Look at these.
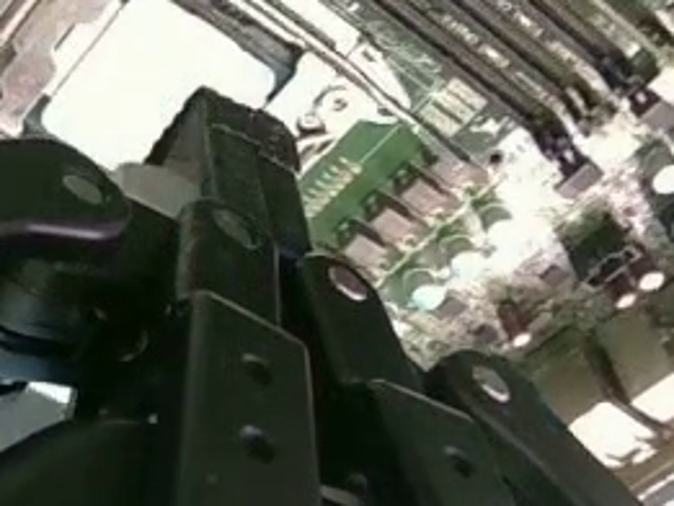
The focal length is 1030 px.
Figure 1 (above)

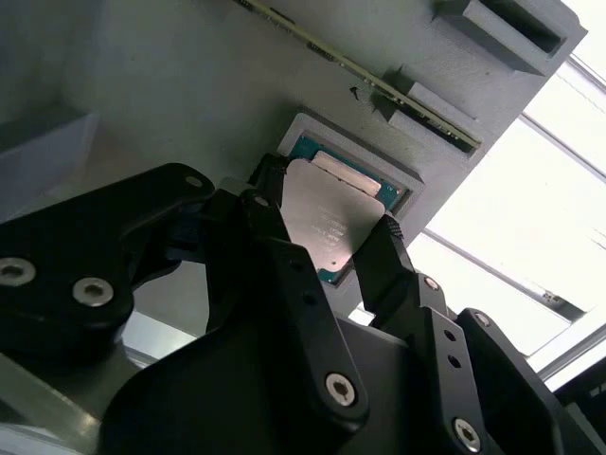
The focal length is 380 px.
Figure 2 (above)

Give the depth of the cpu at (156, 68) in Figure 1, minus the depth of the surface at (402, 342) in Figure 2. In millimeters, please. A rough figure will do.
129 mm
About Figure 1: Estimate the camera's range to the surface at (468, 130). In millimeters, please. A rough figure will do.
259 mm
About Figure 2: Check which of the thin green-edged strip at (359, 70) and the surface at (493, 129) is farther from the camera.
The surface at (493, 129)
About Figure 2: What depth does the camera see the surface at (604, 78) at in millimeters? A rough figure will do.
143 mm
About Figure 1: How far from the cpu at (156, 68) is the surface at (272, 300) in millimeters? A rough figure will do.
123 mm
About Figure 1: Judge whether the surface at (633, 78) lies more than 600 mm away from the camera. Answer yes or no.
No
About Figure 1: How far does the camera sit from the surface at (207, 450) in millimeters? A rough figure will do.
81 mm
